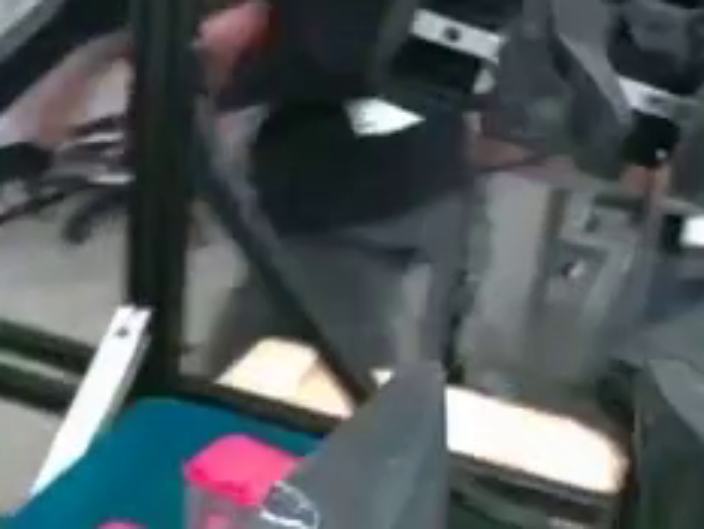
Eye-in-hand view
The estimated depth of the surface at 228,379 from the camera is 79.7 cm.
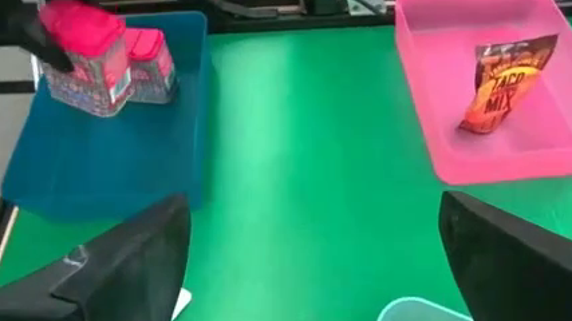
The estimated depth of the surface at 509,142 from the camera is 48.9 cm.
